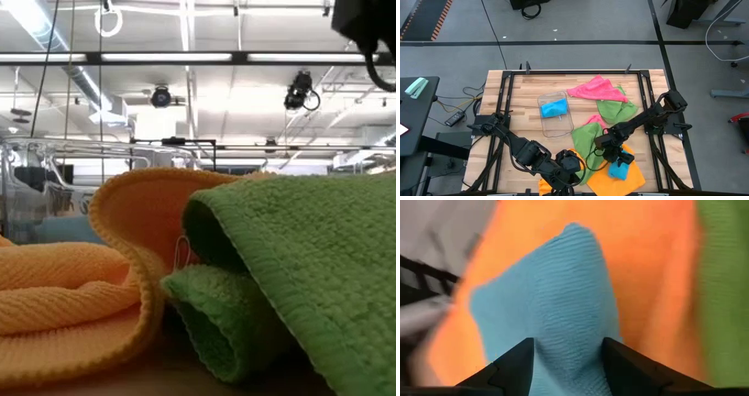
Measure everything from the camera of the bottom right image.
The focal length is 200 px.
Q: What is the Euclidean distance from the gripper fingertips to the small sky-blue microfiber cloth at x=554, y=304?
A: Measured at the fingertips, my distance to the small sky-blue microfiber cloth at x=554, y=304 is 2.4 cm.
